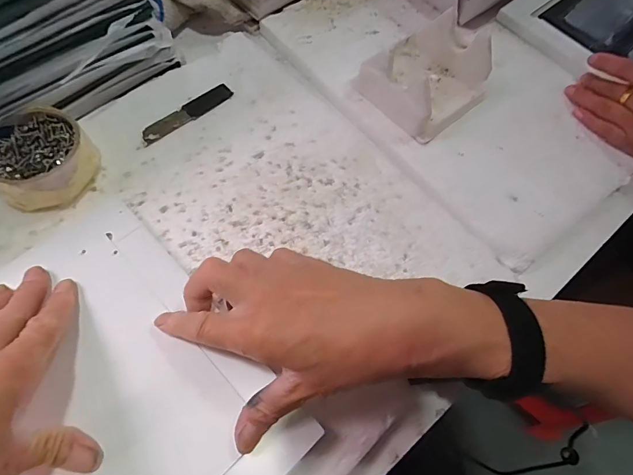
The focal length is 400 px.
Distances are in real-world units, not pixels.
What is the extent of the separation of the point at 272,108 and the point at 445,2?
0.878ft

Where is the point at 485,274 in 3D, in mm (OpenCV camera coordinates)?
(147, 33, 348)

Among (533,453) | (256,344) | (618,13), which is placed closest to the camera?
(256,344)

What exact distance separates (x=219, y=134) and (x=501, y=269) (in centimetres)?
29.3

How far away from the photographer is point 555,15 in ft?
1.59

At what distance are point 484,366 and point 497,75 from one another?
35.8cm

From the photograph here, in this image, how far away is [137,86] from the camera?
41.1 cm

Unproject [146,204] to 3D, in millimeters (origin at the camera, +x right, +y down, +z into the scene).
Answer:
(-151, -30, 350)

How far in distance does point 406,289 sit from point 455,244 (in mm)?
147

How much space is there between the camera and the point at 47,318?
10.20 inches

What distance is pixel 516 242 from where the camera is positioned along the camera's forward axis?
367mm

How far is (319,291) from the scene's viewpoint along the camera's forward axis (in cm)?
23.6

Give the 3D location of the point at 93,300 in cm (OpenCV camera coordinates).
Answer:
(-16.9, 4.8, 29.6)

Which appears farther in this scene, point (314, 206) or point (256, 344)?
point (314, 206)

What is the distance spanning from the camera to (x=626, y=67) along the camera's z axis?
0.41 metres

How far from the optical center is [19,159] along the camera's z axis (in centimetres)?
33.1

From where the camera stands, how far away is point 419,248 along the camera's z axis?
1.157 feet

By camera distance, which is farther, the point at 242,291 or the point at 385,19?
the point at 385,19

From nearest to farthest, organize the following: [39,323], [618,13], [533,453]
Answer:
[39,323] < [618,13] < [533,453]

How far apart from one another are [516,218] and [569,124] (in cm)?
13.9

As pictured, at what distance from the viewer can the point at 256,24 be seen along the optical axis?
475 millimetres

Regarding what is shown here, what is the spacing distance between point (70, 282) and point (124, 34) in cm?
23.1
